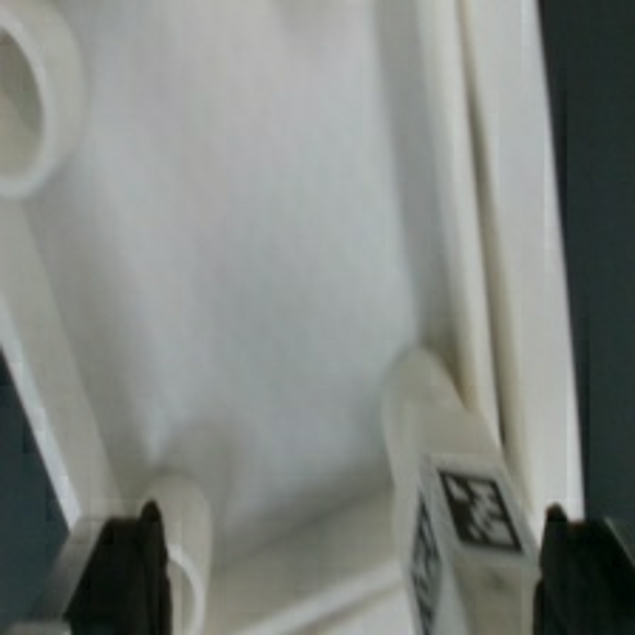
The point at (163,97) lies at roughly 17 centimeters from the camera.
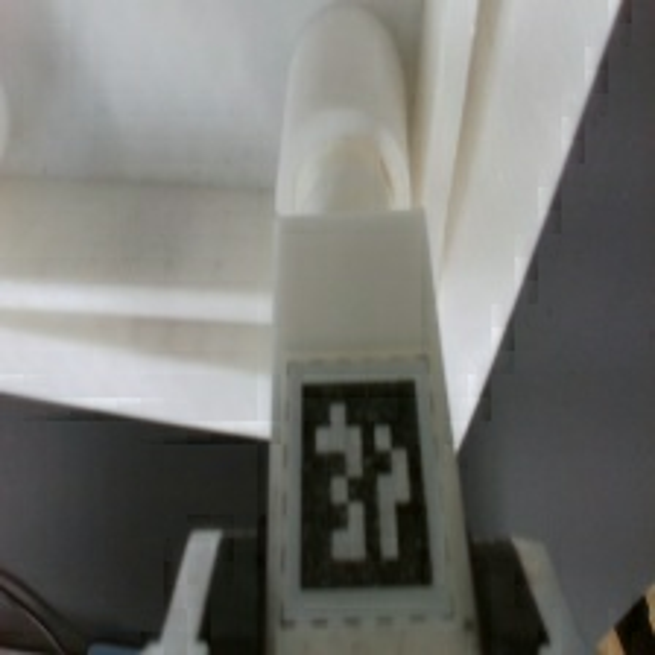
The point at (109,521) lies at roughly 25 centimeters from the camera.
